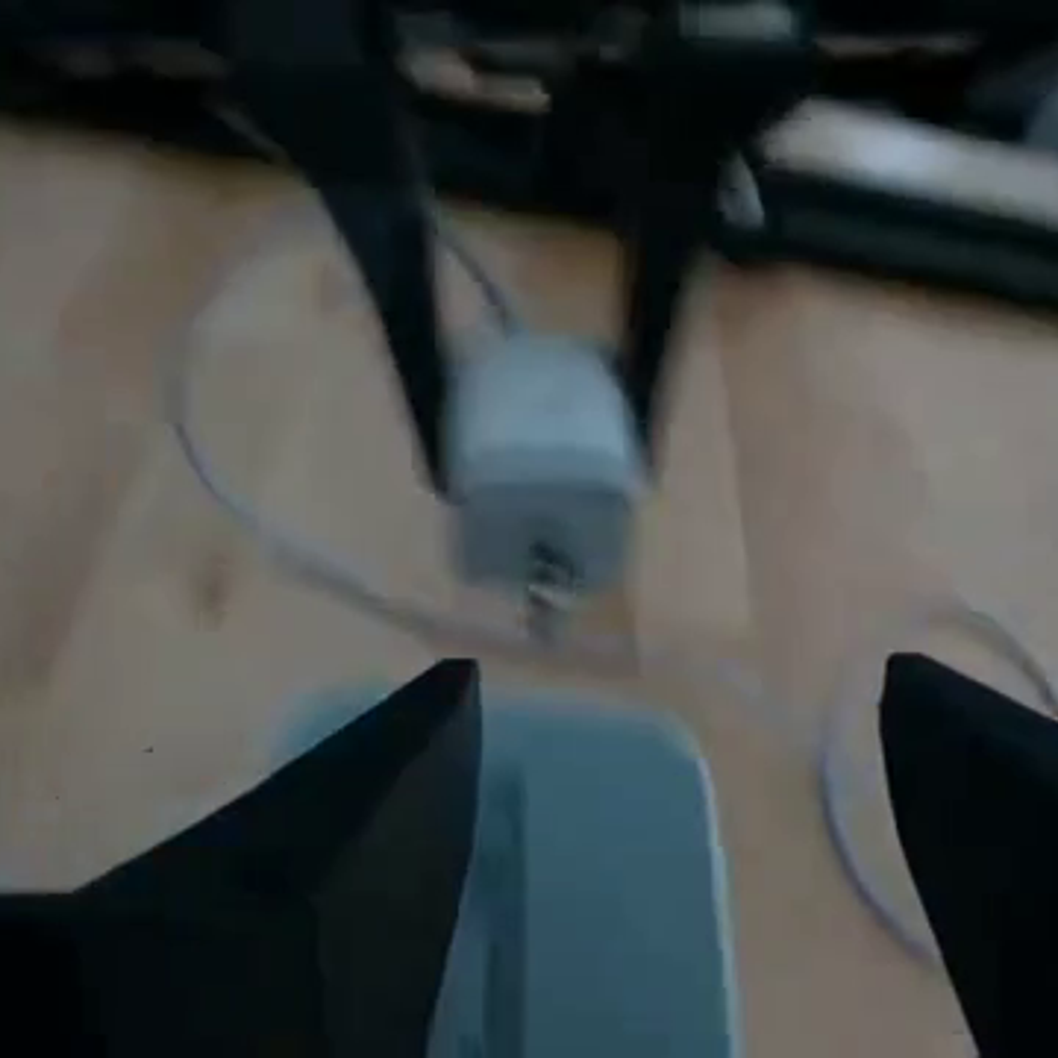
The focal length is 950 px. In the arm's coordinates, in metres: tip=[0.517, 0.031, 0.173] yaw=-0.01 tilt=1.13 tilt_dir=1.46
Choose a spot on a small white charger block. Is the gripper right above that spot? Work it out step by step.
Small white charger block: at (548, 480)
Going straight down, the gripper lands at: (628, 789)
Offset right in the image ~ -0.014 m
Offset up in the image ~ 0.053 m
Image right, in the arm's axes = (cos(yaw), sin(yaw)) = (cos(-0.01), sin(-0.01)) = (1.000, -0.010)
Image up, in the arm's axes = (-sin(yaw), cos(yaw)) = (0.010, 1.000)
Move = offset right * image right + offset up * image up = -0.014 * (1.000, -0.010) + 0.053 * (0.010, 1.000) = (-0.013, 0.053) m
Goal = tip + move = (0.517, 0.031) + (-0.013, 0.053) = (0.504, 0.084) m
Distance to move = sqrt((-0.013)**2 + 0.053**2) = 0.055 m
Lined up (within 0.02 m)? 0.055 >= 0.02, so no
